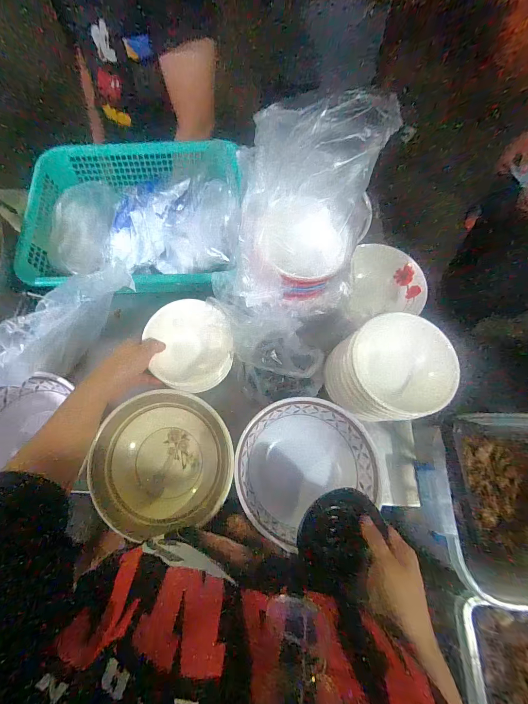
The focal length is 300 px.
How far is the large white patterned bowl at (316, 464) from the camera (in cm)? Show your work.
Endpoints: (293, 397), (293, 552)
Actual span ≈ 22.7 cm
Apparent span = 552 - 397 = 155 px
Depth = focal length × actual span / apparent span = 300 × 22.7 / 155 = 43.9 cm
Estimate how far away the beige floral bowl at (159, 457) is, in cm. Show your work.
Endpoints: (158, 389), (158, 538)
Actual span ≈ 22.0 cm
Apparent span = 538 - 389 = 149 px
Depth = focal length × actual span / apparent span = 300 × 22.0 / 149 = 44.3 cm
